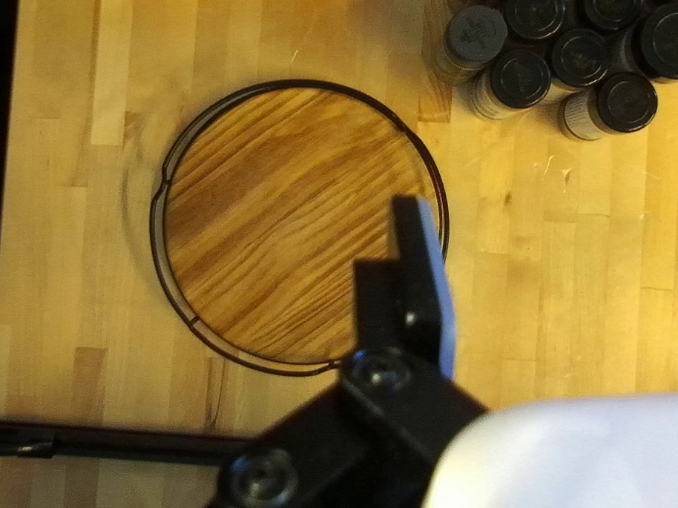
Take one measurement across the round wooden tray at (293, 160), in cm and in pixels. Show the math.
True span ≈ 24.4 cm
Edge pixels: (188, 324), (388, 109)
Apparent span = √((388 − 188)² + (324 − 109)²) = 294 px
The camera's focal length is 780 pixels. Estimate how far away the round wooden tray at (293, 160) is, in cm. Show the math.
Distance from the camera = focal length × true span / apparent span = 780 × 24.4 / 294 = 64.7 cm
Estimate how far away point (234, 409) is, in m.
0.668
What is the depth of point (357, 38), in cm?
67.5
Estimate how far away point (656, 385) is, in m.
0.665
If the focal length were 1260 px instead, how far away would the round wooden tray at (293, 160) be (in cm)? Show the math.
Distance from the camera = focal length × true span / apparent span = 1260 × 24.4 / 294 = 104.6 cm
